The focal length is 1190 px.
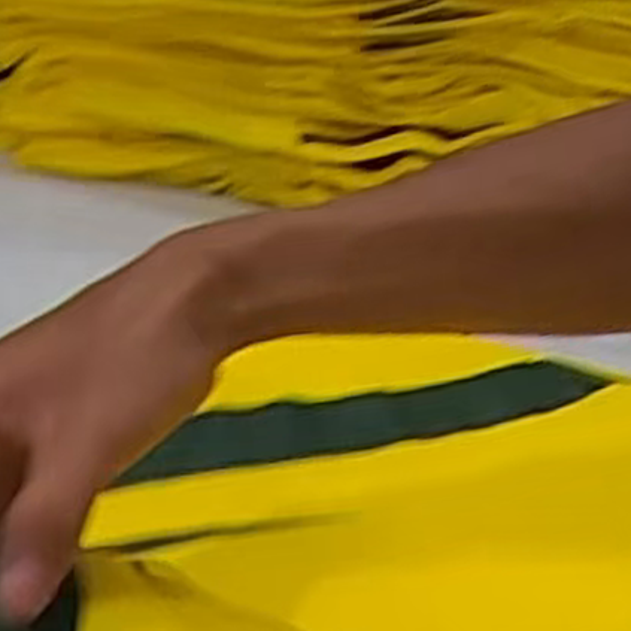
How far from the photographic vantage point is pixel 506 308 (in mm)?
424

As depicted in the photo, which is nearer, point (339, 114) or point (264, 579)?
point (264, 579)

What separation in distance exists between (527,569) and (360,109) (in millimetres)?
353

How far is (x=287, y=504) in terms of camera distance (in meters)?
0.607

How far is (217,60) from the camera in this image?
2.634 ft

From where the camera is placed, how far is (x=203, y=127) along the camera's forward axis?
82.7cm

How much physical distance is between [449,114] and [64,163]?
279mm

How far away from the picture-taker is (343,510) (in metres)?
0.611

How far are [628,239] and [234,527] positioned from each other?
26.9cm

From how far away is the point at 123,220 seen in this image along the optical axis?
0.851 meters

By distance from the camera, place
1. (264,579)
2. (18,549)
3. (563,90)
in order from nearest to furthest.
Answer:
(18,549)
(264,579)
(563,90)

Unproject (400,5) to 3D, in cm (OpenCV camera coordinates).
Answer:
(5.6, -20.3, 77.3)

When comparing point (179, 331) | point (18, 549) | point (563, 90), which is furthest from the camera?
point (563, 90)

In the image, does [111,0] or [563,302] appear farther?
[111,0]

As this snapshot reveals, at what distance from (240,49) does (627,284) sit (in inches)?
17.42

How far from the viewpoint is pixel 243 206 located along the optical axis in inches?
33.85

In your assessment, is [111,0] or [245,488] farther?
[111,0]

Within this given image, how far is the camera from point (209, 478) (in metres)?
0.603

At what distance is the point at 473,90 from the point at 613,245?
0.407 m

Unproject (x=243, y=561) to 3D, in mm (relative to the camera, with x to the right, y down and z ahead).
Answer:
(-34, 119, 576)

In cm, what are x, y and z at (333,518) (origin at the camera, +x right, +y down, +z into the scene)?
(0.9, 10.3, 60.6)

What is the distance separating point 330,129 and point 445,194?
1.371 feet

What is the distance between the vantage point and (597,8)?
0.765 meters
